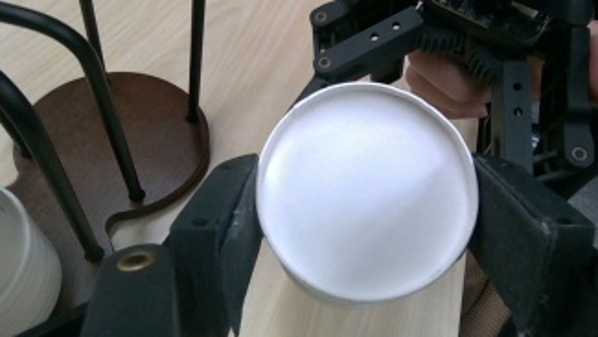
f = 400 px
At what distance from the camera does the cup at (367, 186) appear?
0.089 m.
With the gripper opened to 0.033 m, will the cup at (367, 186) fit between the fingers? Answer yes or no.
No.
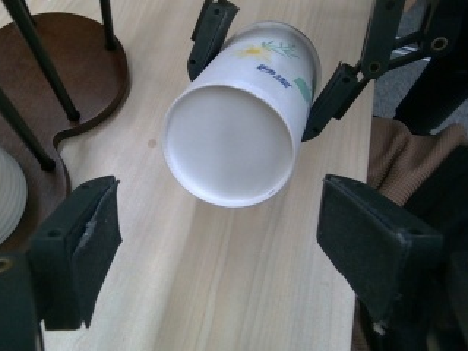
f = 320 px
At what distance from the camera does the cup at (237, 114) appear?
0.116 m.
